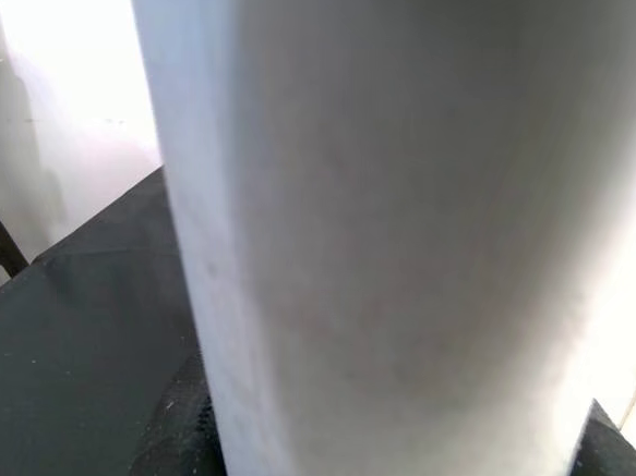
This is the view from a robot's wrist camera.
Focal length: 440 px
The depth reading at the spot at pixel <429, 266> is 4.6 cm.
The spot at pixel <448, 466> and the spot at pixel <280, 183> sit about 4.4 cm from each other.
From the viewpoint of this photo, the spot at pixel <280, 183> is 4.6 cm away.
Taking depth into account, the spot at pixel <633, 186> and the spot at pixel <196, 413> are 6.6 cm apart.
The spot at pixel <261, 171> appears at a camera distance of 4.6 cm.
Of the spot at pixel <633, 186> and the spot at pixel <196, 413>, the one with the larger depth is the spot at pixel <196, 413>.
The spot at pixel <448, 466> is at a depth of 5.8 cm.
